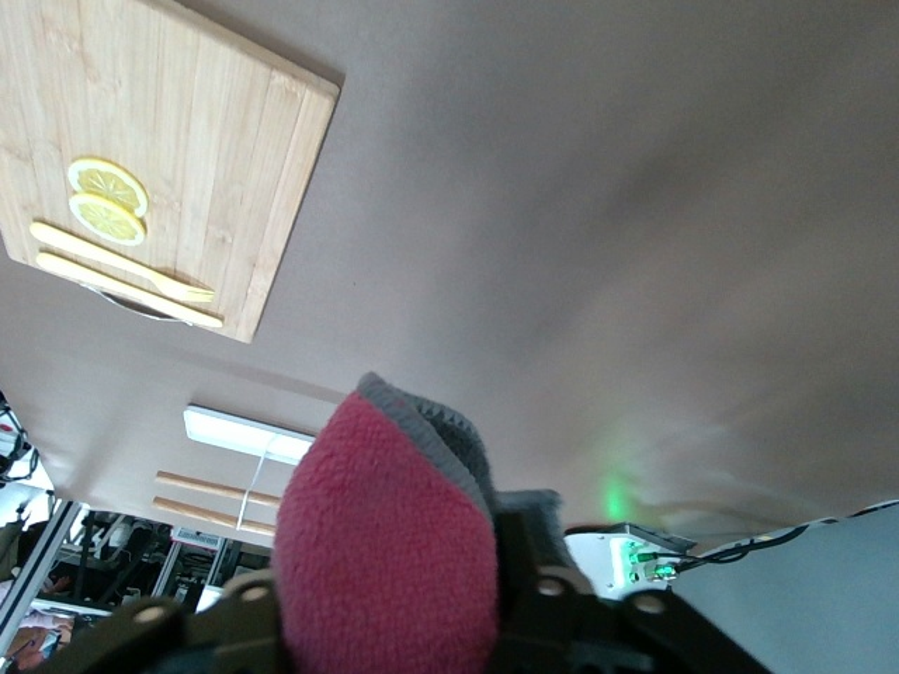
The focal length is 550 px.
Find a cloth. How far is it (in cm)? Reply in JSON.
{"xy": [385, 555], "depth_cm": 11.2}
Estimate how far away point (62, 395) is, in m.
0.796
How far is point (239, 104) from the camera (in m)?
0.357
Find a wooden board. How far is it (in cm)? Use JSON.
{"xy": [142, 84], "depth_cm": 35.4}
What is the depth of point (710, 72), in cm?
31.5
